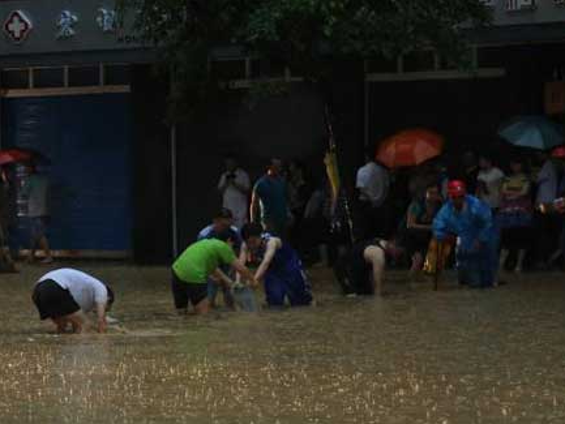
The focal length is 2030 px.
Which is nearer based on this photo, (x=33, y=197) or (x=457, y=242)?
(x=457, y=242)

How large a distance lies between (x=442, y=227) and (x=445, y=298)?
222 cm

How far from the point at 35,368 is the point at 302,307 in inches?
266

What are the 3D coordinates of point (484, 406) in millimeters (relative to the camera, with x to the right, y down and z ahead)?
(1125, 1084, 11377)

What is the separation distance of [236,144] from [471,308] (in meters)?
10.8

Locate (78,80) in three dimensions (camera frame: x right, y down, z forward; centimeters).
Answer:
(-316, -205, 3148)

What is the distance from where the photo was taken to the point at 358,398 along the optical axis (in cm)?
1186

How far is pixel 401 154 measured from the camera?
87.5 feet

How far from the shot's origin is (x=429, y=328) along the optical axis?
17.3m

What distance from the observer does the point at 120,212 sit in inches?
1231

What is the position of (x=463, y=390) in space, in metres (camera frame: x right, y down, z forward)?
(1.08, 1.07, 12.19)

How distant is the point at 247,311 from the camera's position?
19.9 m

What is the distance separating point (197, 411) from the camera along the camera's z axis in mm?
11217

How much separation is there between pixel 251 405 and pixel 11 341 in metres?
5.19

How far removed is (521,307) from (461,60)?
629 centimetres

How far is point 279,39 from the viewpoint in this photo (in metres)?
24.5

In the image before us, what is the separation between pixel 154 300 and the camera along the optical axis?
71.1 feet

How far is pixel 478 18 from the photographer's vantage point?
25.7 meters

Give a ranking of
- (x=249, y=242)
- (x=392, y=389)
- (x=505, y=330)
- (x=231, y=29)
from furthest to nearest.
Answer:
1. (x=231, y=29)
2. (x=249, y=242)
3. (x=505, y=330)
4. (x=392, y=389)

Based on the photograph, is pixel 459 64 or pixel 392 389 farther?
pixel 459 64

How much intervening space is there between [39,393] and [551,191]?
1495cm

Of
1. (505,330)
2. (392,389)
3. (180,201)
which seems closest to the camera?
(392,389)

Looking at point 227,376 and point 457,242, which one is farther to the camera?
point 457,242
